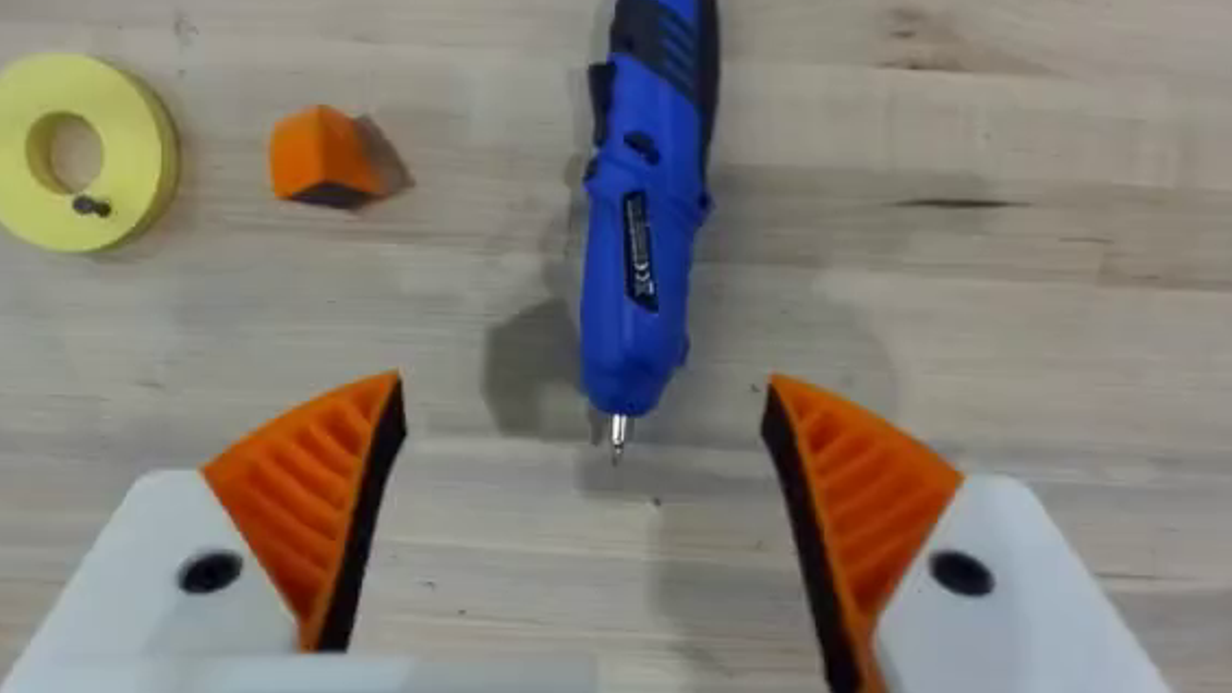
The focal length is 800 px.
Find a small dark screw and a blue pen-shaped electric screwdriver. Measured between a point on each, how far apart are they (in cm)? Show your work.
Small dark screw: at (90, 205), depth ~ 35.5 cm
Blue pen-shaped electric screwdriver: at (653, 86), depth ~ 32.6 cm
Offset across the image ~ 25.1 cm
Depth offset = 35.5 - 32.6 = 2.9 cm
Distance = sqrt(offset across the image**2 + depth offset**2) = sqrt(25.1**2 + 2.9**2) = 25.3 cm
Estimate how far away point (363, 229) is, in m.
0.375
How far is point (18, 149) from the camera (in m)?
0.360
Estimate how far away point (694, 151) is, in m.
0.332
